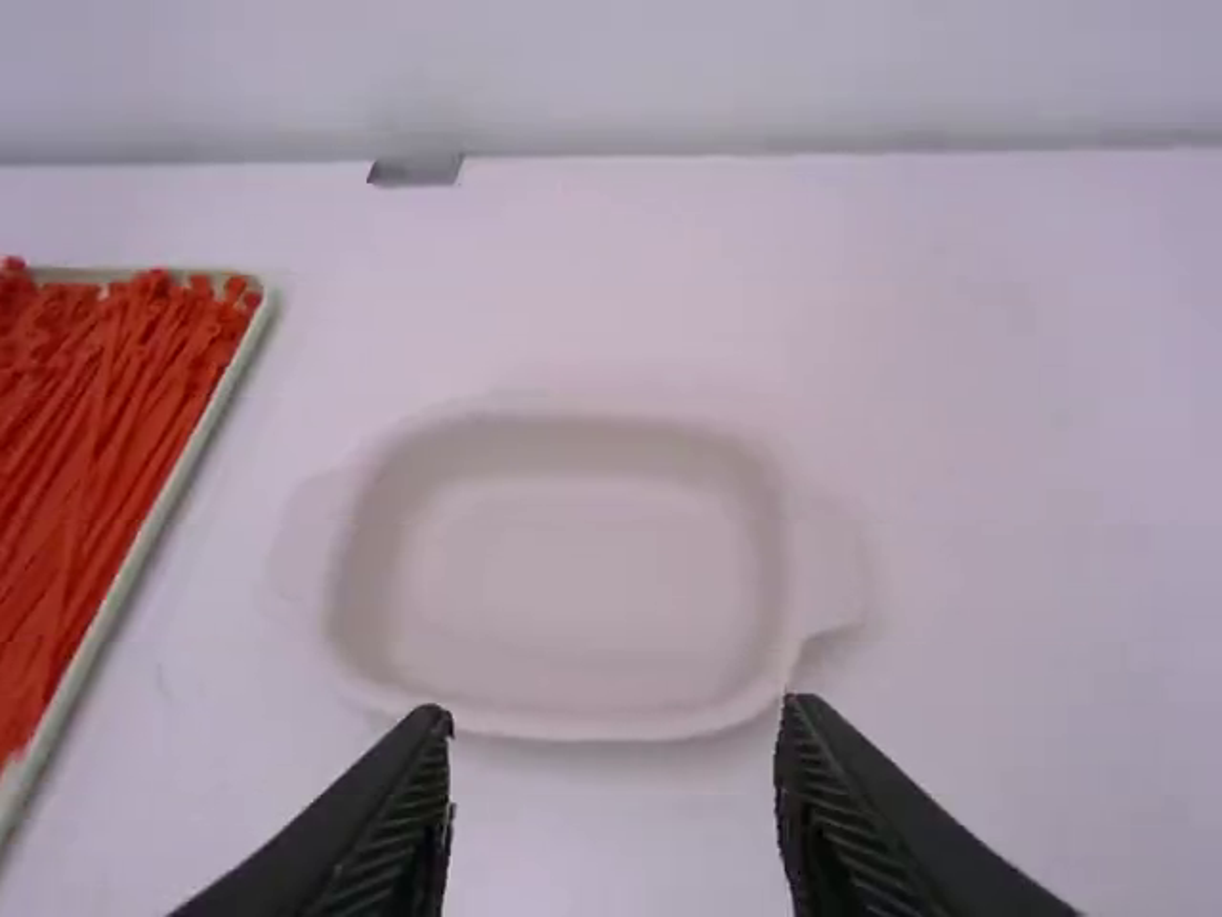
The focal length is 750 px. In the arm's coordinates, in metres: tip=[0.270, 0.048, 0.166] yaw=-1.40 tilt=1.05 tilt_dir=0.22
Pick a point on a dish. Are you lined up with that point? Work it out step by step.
Dish: pixel (573, 574)
Spot straight below the gripper: (674, 890)
Gap right in the image ≈ -0.039 m
Gap up in the image ≈ 0.123 m
Image right, in the arm's axes = (cos(yaw), sin(yaw)) = (cos(-1.40), sin(-1.40)) = (0.170, -0.985)
Image up, in the arm's axes = (-sin(yaw), cos(yaw)) = (0.985, 0.170)
Move = gap right × image right + gap up × image up = -0.039 × (0.170, -0.985) + 0.123 × (0.985, 0.170) = (0.115, 0.059) m
Goal = tip + move = (0.270, 0.048) + (0.115, 0.059) = (0.385, 0.107) m
Length of the move = √(0.115² + 0.059²) = 0.129 m
Lined up (within 0.02 m)? 0.129 ≥ 0.02, so no
